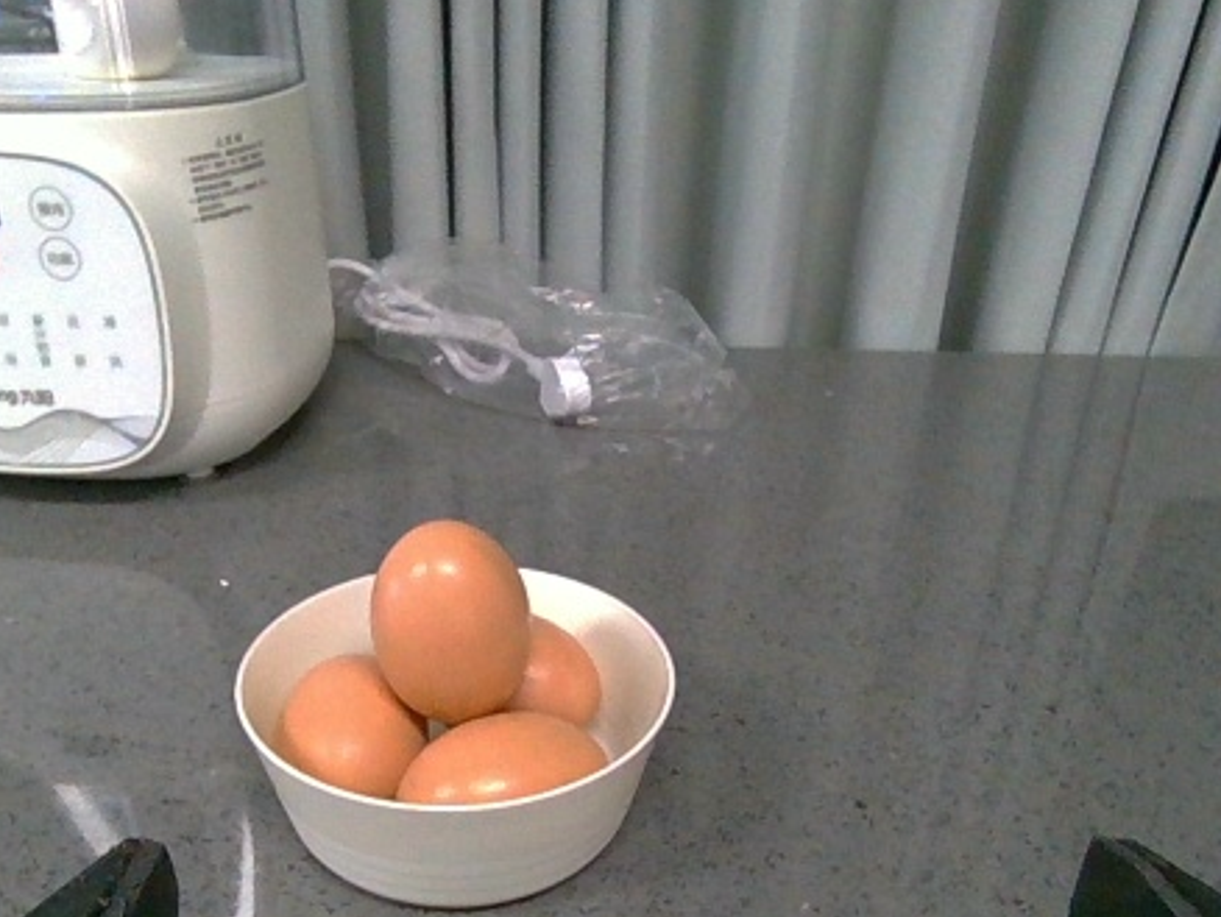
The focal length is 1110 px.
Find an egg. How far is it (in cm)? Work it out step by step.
Pixel: (450, 600)
Opposite edges: (450, 519), (450, 723)
Size in pixels = 723 - 519 = 204 px
Actual size ~ 5.5 cm
Depth = focal length * actual size / size in pixels = 1110 * 5.5 / 204 = 29.9 cm
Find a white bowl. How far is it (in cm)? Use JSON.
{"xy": [494, 851], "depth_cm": 27.3}
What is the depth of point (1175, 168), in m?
0.65
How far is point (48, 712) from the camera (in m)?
0.37
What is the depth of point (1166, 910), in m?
0.09
